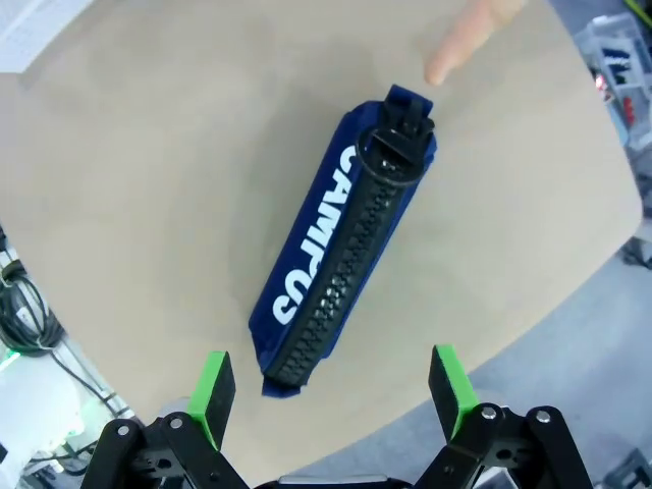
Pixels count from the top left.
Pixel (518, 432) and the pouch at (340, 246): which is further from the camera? The pouch at (340, 246)
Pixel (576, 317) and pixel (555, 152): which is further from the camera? Pixel (576, 317)
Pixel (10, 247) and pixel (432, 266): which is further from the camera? Pixel (10, 247)
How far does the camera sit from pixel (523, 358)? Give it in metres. 1.374 m
